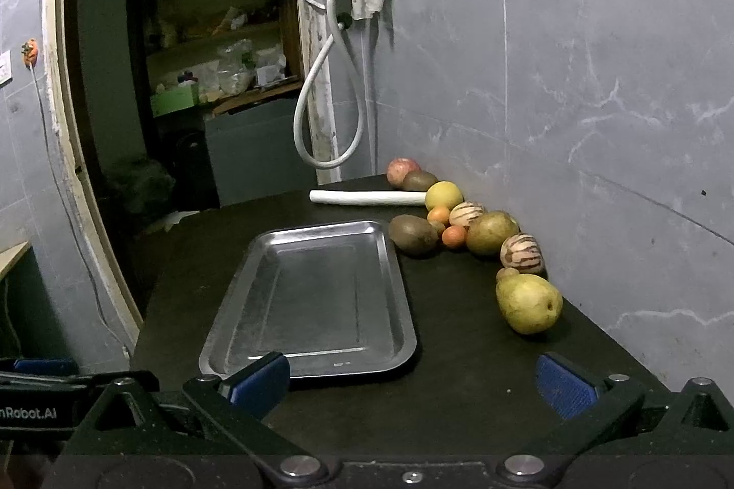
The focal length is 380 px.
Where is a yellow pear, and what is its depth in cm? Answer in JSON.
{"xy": [529, 302], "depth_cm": 32.5}
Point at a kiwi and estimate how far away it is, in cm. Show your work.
Location: (414, 235)
Opposite edges: (389, 235), (437, 235)
Size in pixels = 437 - 389 = 48 px
Real size ≈ 6.1 cm
Depth = focal length × real size / size in pixels = 380 × 6.1 / 48 = 48.3 cm
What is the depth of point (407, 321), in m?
0.358
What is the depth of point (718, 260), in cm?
21.7
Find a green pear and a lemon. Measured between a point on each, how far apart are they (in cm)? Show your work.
Green pear: at (492, 234), depth ≈ 44.4 cm
Lemon: at (443, 195), depth ≈ 55.7 cm
Difference across the image ≈ 8.2 cm
Depth difference = 55.7 - 44.4 = 11.3 cm
Straight-line distance = √(difference across the image² + depth difference²) = √(8.2² + 11.3²) = 14.0 cm
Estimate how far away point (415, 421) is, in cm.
27.6
